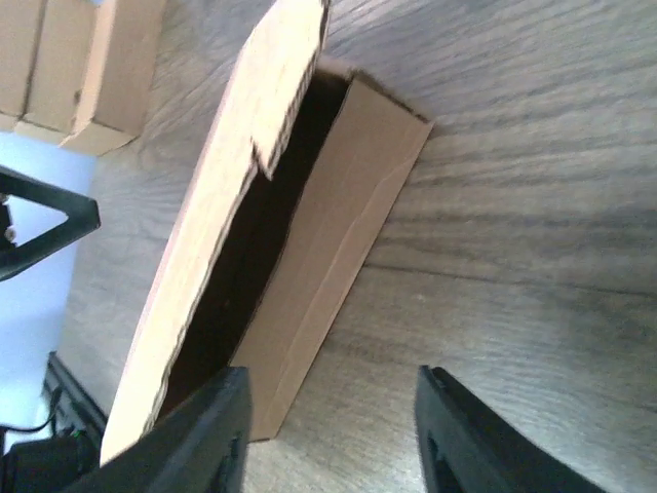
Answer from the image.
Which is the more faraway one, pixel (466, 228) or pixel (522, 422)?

That would be pixel (466, 228).

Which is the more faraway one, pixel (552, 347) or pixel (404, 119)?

That would be pixel (404, 119).

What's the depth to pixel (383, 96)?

Depth: 14.9cm.

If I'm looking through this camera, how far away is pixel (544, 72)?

Approximately 14.2cm.

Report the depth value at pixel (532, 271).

Estimated at 13.5cm.

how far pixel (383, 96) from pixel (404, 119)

Around 1.7cm.

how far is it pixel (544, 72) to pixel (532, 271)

About 7.2cm.

